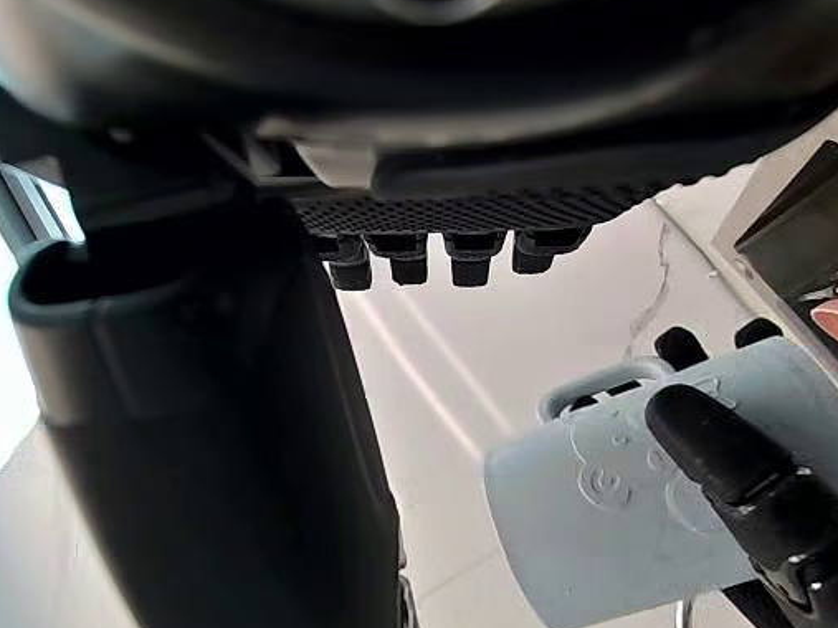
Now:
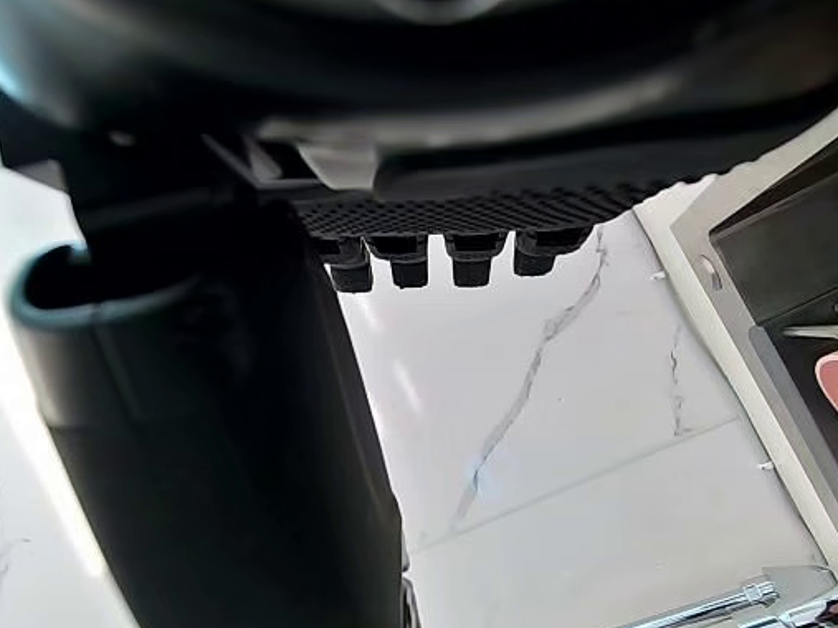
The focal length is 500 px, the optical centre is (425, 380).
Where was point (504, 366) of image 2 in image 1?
[605, 363]
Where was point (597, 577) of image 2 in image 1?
hidden
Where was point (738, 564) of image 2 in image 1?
hidden
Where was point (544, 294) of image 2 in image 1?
[627, 307]
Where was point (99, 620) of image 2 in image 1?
hidden
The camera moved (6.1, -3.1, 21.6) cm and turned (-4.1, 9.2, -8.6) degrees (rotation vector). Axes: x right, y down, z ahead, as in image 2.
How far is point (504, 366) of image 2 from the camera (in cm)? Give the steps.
In image 1: (605, 363)
Lens distortion: small
Without the rotation = (605, 363) rotated by (4.1, -9.2, 8.6) degrees = (522, 349)
Disparity in x = 522 − 504 = 18 px
Pixels from centre = 522 − 425 = 97 px
Depth = (focal length × move right − pixels from centre × move ahead) ÷ disparity = (500 × 6.1 − 97 × 21.6) ÷ 18 = (3050 − 2095.2) ÷ 18 = 954.8 ÷ 18 = 53.0 cm
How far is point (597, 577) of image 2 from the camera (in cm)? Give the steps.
In image 1: hidden, so can't triangulate
Depth ≈ 51.8 cm
